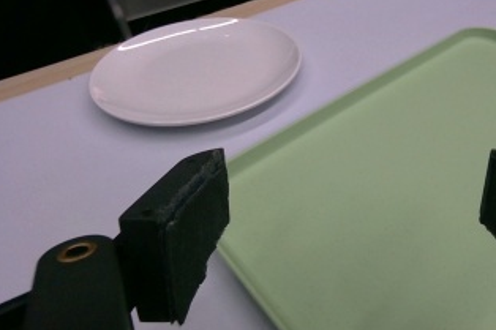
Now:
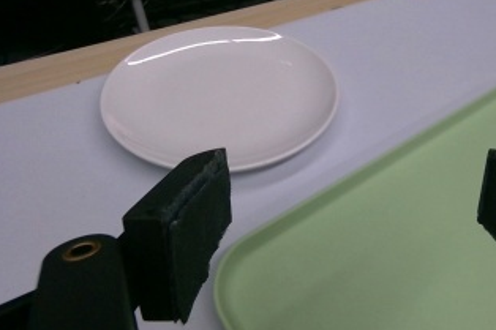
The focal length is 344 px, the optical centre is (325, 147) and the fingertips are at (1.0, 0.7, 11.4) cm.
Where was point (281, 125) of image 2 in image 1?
[254, 84]
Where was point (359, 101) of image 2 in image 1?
[322, 62]
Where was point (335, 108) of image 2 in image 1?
[298, 66]
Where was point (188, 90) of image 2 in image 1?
[170, 69]
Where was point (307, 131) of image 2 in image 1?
[275, 82]
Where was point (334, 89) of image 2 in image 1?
[296, 53]
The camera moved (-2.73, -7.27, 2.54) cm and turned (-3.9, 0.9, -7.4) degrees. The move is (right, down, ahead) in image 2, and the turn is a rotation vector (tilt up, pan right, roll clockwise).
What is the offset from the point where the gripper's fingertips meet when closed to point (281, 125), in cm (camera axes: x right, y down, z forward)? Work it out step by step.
In image 1: (254, 84)
Lens distortion: small
With the camera's turn undone = (254, 84) rotated by (3.9, -0.9, 7.4) degrees = (258, 50)
Shift in y = 50 − 125 = -75 px
Pixels from centre = 50 − 147 = -97 px
Depth = (focal length × move down − pixels from centre × move ahead) ÷ shift = (344 × (-7.27) − (-97) × 2.54) ÷ (-75) = (-2500.88 − (-246.38)) ÷ (-75) = -2254.5 ÷ (-75) = 30.1 cm
Right of the camera = (x − centre x) × depth ÷ focal length = (281 − 325) × 30.1 ÷ 344 = -3.9 cm
Down from the camera = (y − centre y) × depth ÷ focal length = (125 − 147) × 30.1 ÷ 344 = -1.9 cm
Offset = (right, down, depth) − fingertips = (-3.9, -1.9, 30.1) − (1.0, 0.7, 11.4) = (-4.9, -2.6, 18.7) cm
Would the fingertips close on that exact spot? no
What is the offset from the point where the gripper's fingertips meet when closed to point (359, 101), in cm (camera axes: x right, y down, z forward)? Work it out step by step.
In image 1: (322, 62)
Lens distortion: small
With the camera's turn undone = (322, 62) rotated by (3.9, -0.9, 7.4) degrees = (329, 37)
Shift in y = 37 − 101 = -64 px
Pixels from centre = 37 − 147 = -110 px
Depth = (focal length × move down − pixels from centre × move ahead) ÷ shift = (344 × (-7.27) − (-110) × 2.54) ÷ (-64) = (-2500.88 − (-279.4)) ÷ (-64) = -2221.48 ÷ (-64) = 34.7 cm
Right of the camera = (x − centre x) × depth ÷ focal length = (359 − 325) × 34.7 ÷ 344 = 3.4 cm
Down from the camera = (y − centre y) × depth ÷ focal length = (101 − 147) × 34.7 ÷ 344 = -4.6 cm
Offset = (right, down, depth) − fingertips = (3.4, -4.6, 34.7) − (1.0, 0.7, 11.4) = (2.4, -5.3, 23.3) cm
Would the fingertips close on that exact spot? no
